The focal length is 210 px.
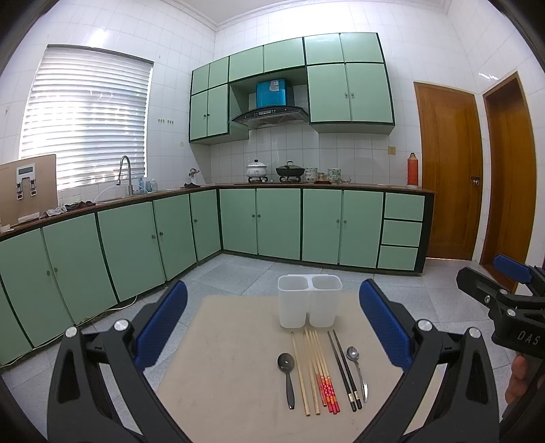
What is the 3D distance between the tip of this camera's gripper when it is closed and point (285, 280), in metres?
0.402

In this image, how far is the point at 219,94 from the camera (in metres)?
2.064

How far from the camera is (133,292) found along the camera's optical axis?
127.9cm

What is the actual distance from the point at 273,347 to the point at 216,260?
189.3 centimetres

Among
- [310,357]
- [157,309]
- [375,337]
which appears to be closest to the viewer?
[157,309]

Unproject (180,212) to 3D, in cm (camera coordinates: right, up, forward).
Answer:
(-83.5, 9.9, 174.5)

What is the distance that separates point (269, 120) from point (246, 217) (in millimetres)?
1116

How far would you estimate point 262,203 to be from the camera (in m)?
2.056

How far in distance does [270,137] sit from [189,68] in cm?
157.8

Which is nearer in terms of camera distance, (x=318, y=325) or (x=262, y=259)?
(x=318, y=325)

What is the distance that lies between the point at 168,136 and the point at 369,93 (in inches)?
86.08

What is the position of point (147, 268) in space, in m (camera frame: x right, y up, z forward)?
(-0.996, -0.360, 1.408)

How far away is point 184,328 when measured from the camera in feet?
3.649

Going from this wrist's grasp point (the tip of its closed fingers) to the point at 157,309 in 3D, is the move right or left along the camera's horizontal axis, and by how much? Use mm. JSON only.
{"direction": "left", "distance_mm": 55}

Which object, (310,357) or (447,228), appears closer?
(310,357)

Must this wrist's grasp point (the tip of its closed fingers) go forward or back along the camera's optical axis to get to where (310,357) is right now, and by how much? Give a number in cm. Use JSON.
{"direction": "forward", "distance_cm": 25.3}

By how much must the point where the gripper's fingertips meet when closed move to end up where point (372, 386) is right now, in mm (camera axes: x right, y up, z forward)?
(191, -282, 146)

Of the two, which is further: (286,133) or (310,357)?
(286,133)

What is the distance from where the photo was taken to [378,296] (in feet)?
0.294

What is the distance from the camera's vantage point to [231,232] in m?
2.295

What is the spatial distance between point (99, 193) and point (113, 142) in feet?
1.666

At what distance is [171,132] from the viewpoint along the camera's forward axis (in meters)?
2.116

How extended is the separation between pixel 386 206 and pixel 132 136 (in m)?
2.507

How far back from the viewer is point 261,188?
2.019 metres

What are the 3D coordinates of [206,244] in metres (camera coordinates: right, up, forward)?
(-0.715, -0.222, 2.129)

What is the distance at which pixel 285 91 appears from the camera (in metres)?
1.945

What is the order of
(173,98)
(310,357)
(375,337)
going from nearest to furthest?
1. (310,357)
2. (375,337)
3. (173,98)
